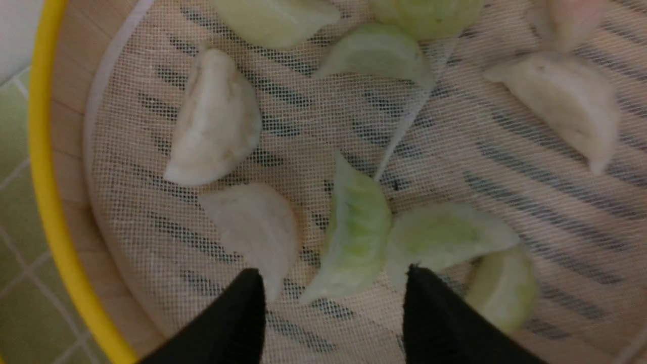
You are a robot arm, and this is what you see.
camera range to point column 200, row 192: 17.1 cm
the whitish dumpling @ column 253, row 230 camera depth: 16.4 cm
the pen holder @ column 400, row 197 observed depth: can't see any pen holder
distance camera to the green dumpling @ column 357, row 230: 16.7 cm
